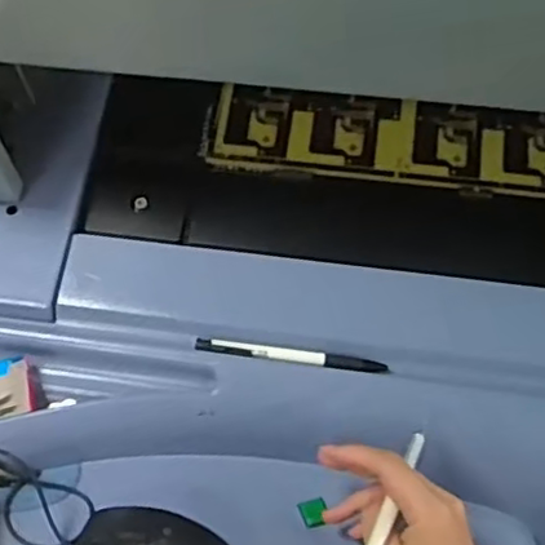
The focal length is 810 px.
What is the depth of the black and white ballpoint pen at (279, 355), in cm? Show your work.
Opposite edges: (194, 342), (388, 368)
Real size across the view ≈ 14.3 cm
Size in the image = √((388 − 194)² + (368 − 342)²) = 196 px
Depth = focal length × real size ÷ size in the image = 810 × 14.3 ÷ 196 = 59.1 cm
